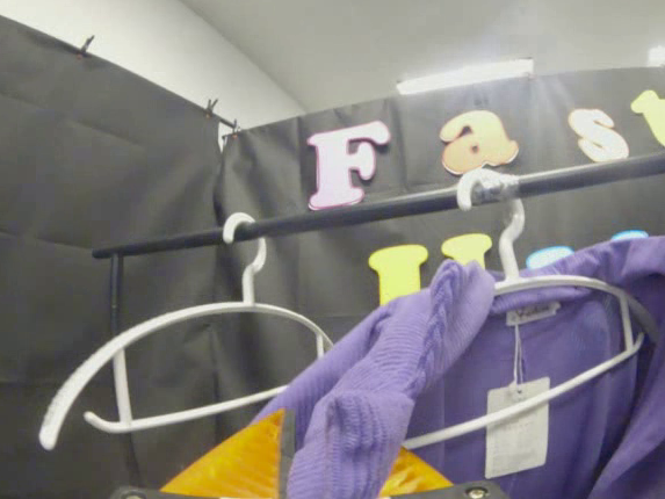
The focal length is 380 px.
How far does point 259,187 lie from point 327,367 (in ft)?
3.925

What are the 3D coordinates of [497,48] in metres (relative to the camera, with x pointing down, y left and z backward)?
(-1.727, -1.351, -2.299)

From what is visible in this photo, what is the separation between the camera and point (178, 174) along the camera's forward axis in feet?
4.056

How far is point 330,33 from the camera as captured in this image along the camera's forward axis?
236.1cm

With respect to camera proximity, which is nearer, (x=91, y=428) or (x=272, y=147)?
(x=91, y=428)

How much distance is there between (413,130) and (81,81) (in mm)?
1188

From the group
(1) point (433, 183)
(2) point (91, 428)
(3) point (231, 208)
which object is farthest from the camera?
(3) point (231, 208)

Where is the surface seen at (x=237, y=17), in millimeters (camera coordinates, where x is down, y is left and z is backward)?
(-1910, 659, -2150)

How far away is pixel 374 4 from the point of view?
6.615 feet

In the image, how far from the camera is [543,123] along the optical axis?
104.2 centimetres

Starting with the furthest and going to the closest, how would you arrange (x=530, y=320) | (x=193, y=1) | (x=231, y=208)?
(x=193, y=1) > (x=231, y=208) > (x=530, y=320)

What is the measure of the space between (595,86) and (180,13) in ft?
7.918

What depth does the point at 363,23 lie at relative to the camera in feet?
7.335

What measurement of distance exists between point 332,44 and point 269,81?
0.617 metres

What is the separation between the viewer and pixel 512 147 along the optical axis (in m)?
1.065

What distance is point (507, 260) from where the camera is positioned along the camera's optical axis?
27.2 cm

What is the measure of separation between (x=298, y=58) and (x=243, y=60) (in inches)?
20.85

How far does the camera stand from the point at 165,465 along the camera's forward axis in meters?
0.812

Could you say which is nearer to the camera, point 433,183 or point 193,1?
point 433,183

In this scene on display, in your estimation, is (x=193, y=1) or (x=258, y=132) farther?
(x=193, y=1)

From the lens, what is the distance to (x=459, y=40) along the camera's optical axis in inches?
90.48

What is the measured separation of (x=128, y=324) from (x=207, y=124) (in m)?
1.007

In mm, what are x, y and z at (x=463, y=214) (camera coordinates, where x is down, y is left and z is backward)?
(-110, -385, -1033)
